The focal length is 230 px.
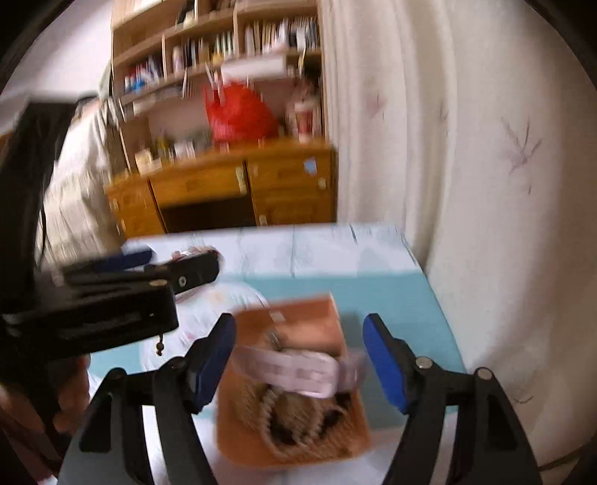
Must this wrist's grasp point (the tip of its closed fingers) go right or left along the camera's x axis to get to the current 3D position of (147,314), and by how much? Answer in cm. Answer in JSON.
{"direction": "left", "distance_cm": 5.9}

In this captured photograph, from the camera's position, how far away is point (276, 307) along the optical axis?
25.5 centimetres

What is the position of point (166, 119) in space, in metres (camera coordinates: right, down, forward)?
(-0.872, -0.898, 1.107)

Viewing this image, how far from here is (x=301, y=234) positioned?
0.44 metres

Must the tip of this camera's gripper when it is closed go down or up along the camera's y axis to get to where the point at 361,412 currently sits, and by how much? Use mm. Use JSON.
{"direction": "down", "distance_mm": 89}

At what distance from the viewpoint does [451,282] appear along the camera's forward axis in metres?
0.25

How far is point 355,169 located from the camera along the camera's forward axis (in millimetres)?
528

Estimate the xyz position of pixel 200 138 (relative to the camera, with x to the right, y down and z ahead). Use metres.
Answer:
(-0.630, -0.750, 1.207)

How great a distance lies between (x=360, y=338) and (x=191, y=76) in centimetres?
129.7

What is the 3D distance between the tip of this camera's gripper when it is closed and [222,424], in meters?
0.14

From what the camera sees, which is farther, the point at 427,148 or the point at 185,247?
the point at 185,247

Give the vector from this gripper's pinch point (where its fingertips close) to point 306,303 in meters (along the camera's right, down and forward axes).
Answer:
(0.007, 0.016, 0.127)

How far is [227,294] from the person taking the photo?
329mm

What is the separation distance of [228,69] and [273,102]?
0.37 metres

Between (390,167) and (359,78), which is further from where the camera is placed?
(390,167)

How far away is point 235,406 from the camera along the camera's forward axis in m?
0.19

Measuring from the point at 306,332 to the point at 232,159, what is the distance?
777 millimetres

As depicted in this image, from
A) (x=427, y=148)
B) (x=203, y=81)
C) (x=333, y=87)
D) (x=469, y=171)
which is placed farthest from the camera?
(x=203, y=81)

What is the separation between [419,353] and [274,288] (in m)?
0.22

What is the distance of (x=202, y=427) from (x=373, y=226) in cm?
44.4

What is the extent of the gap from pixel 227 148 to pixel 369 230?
32.09 inches

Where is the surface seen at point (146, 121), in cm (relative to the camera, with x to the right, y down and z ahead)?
(-102.6, -90.8, 106.2)

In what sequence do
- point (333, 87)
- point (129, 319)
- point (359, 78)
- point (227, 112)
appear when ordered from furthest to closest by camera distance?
point (227, 112)
point (333, 87)
point (359, 78)
point (129, 319)

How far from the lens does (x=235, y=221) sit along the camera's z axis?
1.04 meters

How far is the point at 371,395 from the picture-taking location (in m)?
0.20

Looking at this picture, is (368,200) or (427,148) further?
(368,200)

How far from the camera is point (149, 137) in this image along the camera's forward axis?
1129 mm
